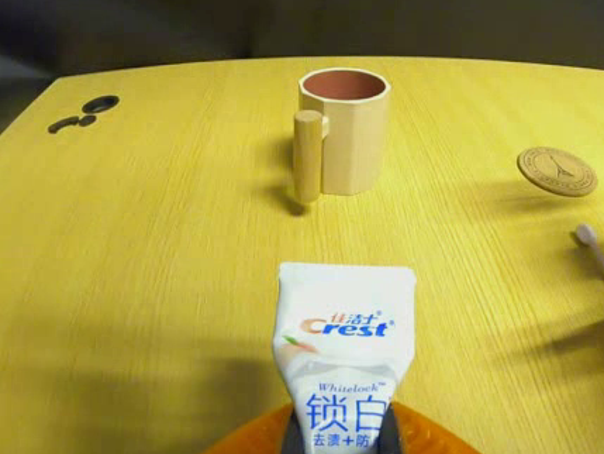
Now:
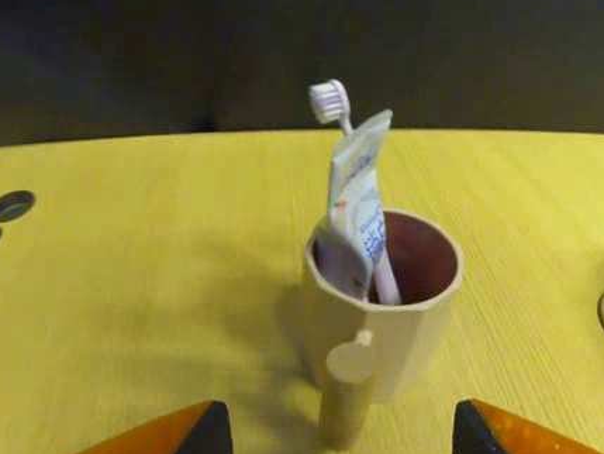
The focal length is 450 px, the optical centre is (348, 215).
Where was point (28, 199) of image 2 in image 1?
[114, 101]
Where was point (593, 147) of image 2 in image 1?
[548, 73]
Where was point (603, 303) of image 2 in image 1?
[522, 159]
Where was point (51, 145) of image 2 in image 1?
[124, 71]
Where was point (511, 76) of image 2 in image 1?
[469, 16]
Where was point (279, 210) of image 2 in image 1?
[294, 101]
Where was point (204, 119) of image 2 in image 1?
[242, 48]
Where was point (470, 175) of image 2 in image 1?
[435, 84]
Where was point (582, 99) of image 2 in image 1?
[533, 34]
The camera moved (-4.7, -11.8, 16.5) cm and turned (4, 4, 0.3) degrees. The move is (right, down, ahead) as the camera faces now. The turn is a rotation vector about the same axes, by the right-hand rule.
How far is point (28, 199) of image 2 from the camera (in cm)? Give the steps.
In image 1: (114, 101)
Lens distortion: too large to triangulate
Estimated depth: about 35.0 cm
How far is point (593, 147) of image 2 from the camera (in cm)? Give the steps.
In image 1: (548, 73)
Lens distortion: too large to triangulate
Estimated depth: about 54.0 cm
